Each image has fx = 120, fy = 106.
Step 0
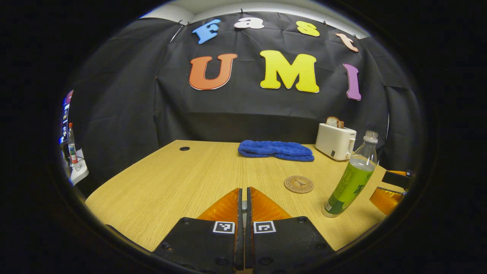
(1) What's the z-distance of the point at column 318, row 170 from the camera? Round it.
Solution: roughly 36cm
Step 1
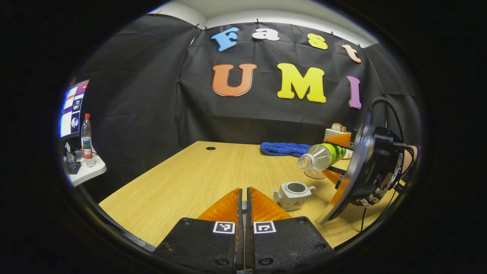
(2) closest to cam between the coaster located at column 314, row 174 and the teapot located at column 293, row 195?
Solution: the teapot
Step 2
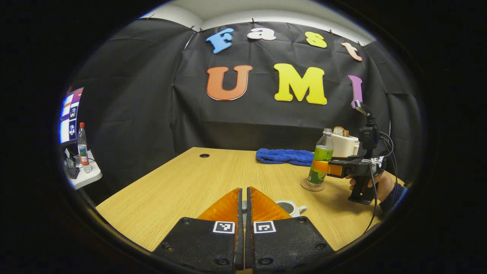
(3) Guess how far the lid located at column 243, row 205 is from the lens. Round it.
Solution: roughly 10cm
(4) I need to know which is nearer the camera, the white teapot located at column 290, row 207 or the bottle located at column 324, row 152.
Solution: the white teapot
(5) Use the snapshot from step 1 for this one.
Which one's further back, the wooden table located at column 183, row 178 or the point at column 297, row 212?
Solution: the wooden table located at column 183, row 178
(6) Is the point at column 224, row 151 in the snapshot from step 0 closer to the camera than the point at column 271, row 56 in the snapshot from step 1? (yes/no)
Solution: yes
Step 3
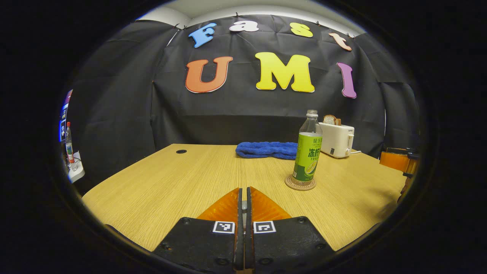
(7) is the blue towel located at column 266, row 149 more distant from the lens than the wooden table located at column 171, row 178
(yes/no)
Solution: yes
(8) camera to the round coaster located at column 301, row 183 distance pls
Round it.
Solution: roughly 26cm
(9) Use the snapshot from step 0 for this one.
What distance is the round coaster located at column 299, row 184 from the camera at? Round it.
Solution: roughly 29cm
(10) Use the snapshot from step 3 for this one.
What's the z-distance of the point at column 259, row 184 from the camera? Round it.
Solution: roughly 29cm
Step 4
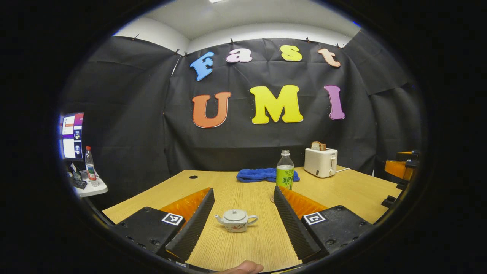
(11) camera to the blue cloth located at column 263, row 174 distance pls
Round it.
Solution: roughly 59cm
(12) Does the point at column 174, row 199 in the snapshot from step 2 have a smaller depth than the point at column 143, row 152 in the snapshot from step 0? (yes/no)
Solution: yes
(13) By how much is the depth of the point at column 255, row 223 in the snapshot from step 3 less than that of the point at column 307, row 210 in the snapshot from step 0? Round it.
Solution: 13cm
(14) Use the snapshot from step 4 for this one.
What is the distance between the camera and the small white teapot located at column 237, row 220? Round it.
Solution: roughly 21cm
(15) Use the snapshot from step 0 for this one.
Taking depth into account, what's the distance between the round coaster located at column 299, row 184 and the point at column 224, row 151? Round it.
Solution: roughly 35cm
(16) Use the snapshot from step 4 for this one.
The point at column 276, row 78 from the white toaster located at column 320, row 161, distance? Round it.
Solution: roughly 68cm
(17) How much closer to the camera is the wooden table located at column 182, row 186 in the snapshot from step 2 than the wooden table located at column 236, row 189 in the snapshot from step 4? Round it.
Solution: 18cm
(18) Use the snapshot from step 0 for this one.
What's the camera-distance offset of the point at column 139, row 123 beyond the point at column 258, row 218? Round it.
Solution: roughly 48cm
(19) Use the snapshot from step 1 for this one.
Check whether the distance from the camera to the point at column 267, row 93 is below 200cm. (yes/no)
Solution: yes
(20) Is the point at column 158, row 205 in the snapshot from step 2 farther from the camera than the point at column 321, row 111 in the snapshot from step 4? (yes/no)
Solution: no
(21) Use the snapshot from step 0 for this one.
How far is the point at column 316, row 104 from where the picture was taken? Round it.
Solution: roughly 54cm
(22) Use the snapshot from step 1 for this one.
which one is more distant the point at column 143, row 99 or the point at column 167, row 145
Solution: the point at column 167, row 145
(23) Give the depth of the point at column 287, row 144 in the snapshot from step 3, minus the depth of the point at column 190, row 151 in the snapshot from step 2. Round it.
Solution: -14cm
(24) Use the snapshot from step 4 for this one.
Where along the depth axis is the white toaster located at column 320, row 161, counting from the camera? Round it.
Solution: roughly 49cm
